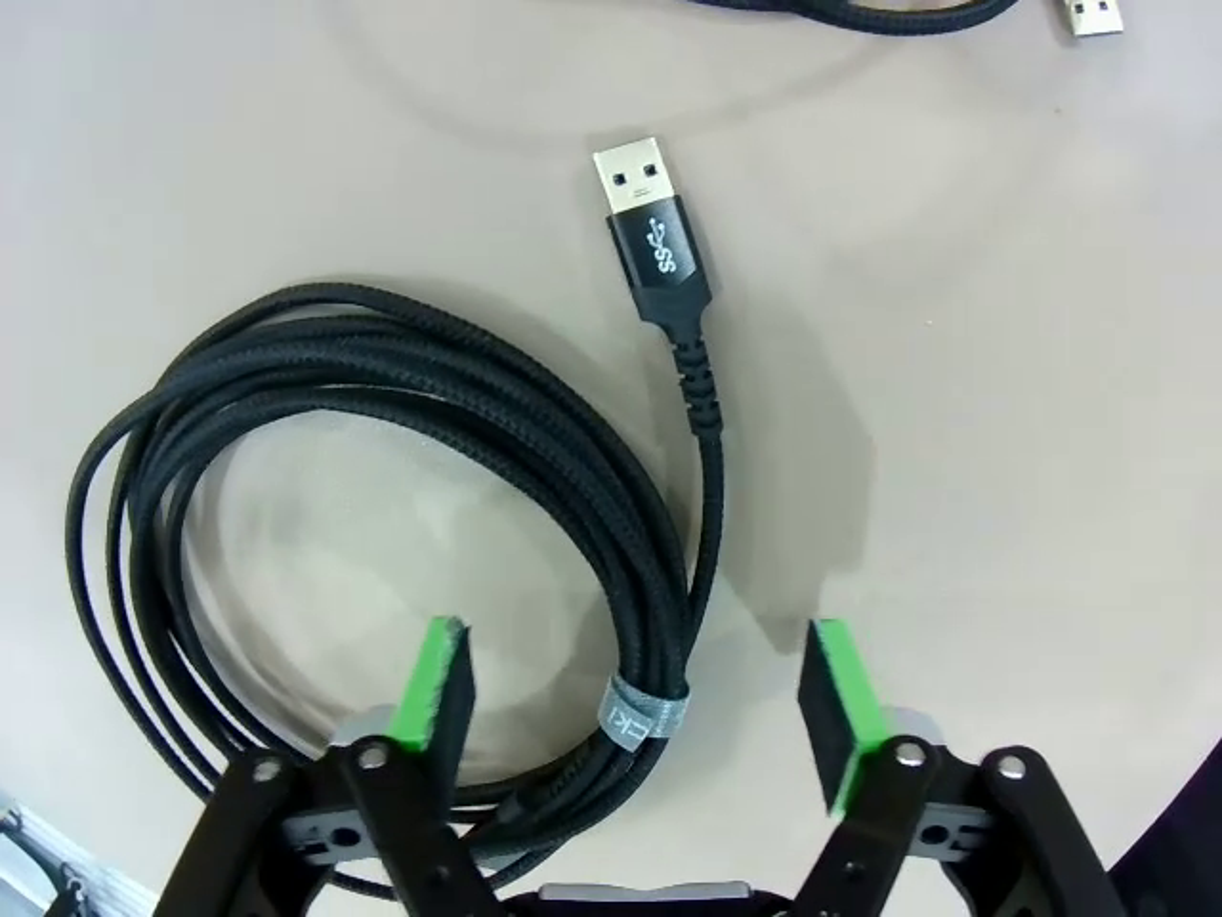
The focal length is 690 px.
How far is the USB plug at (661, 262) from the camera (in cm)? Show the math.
Physical size ≈ 5.7 cm
Endpoints: (621, 146), (721, 431)
Size in pixels = √((721 − 621)² + (431 − 146)²) = 302 px
Distance from the camera = focal length × physical size ÷ size in pixels = 690 × 5.7 ÷ 302 = 13.0 cm
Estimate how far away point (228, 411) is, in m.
0.13
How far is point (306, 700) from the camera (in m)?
0.17
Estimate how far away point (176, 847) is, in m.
0.21
